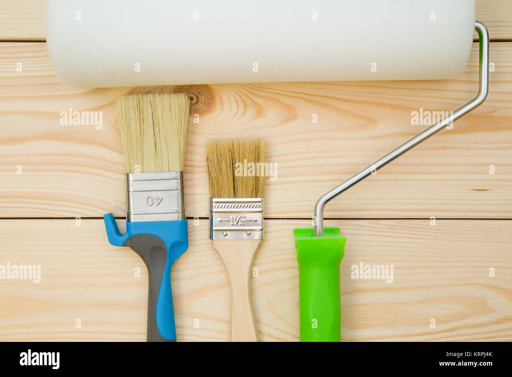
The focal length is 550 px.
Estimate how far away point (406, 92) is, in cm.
40.1
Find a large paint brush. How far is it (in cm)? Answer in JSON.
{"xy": [154, 196], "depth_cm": 38.9}
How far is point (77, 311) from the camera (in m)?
0.406
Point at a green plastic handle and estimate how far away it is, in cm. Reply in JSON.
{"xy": [320, 284], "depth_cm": 37.2}
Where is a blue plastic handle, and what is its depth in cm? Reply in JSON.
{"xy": [173, 252], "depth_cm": 39.6}
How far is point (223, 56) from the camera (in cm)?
36.1
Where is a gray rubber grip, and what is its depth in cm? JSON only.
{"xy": [154, 273], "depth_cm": 39.2}
